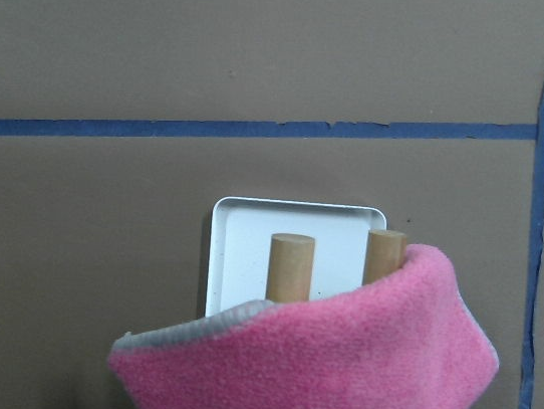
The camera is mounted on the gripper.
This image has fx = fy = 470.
The camera's distance to the point at (149, 23) is greater than its distance to the cloth near (312, 373) by 4.9 inches.
From where the picture was taken, the dowels near (290, 268) is about 6.0 inches away.
The vector from the dowels near (290, 268) to the cloth near (312, 373) has a length of 1.4 inches.
The camera is separated from the point at (395, 7) by 11.2 inches.
